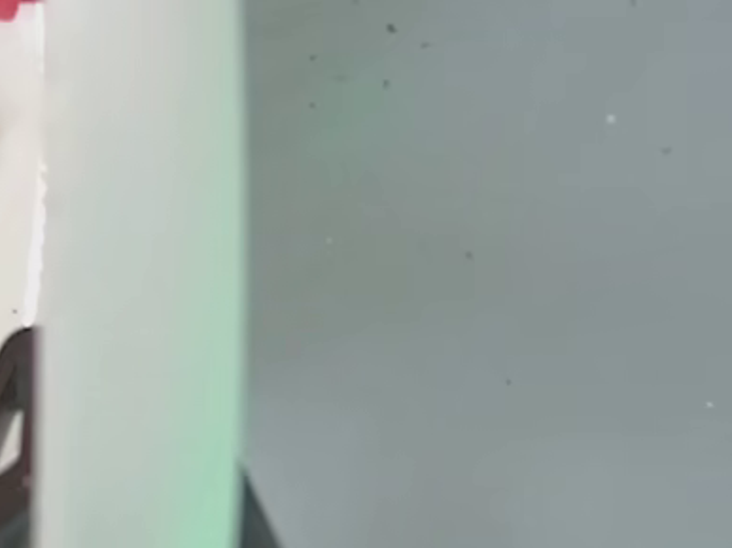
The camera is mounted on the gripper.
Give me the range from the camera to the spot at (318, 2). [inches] Roughly 9 in.
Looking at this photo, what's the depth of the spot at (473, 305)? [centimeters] Roughly 26 cm.
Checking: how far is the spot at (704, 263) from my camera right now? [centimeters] Roughly 26 cm.
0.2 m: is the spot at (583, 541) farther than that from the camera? Yes.
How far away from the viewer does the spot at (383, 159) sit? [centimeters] Roughly 24 cm.
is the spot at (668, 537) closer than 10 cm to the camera No.
